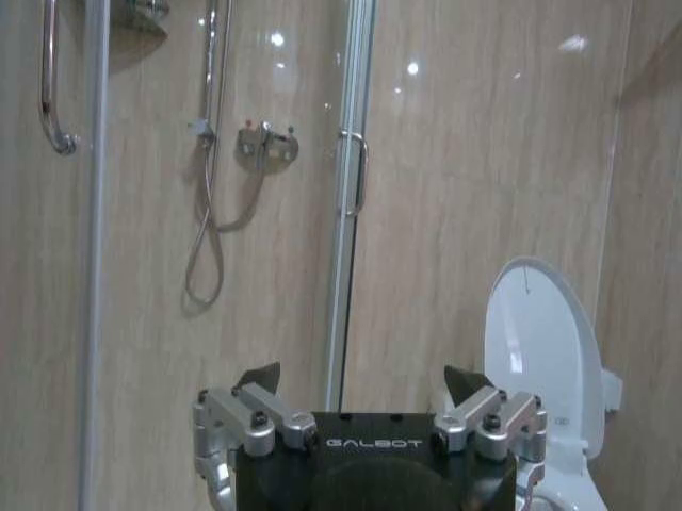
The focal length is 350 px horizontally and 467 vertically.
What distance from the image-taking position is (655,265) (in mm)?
1207

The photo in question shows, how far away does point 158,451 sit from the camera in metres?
1.168

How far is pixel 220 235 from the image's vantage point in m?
1.184

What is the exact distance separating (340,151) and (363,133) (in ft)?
0.221

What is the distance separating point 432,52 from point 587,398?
101.6cm

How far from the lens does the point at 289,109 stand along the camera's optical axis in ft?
3.979

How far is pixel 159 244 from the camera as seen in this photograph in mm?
1152

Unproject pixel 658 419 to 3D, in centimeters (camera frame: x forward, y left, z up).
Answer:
(115.3, -102.9, -40.7)

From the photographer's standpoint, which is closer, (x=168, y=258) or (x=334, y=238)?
(x=334, y=238)

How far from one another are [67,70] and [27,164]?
0.236 meters

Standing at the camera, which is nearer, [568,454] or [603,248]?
[568,454]

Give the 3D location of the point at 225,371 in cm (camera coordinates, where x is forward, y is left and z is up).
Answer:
(119.7, 41.9, -29.5)

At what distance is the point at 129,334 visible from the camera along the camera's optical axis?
114.4 centimetres

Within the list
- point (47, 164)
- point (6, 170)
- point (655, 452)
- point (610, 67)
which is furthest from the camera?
point (610, 67)

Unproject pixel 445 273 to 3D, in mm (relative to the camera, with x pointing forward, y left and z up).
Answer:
(1318, -374, -45)

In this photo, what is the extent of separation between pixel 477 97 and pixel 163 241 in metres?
1.189

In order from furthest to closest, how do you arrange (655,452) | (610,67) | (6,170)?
(610,67) > (655,452) > (6,170)

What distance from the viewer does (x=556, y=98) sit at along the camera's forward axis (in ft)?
4.470

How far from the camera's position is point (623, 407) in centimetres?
126.2

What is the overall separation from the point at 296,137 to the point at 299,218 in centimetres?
21.2

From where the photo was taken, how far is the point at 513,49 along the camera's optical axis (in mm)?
1327

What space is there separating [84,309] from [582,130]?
1.643 m

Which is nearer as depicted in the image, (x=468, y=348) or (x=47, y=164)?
(x=47, y=164)
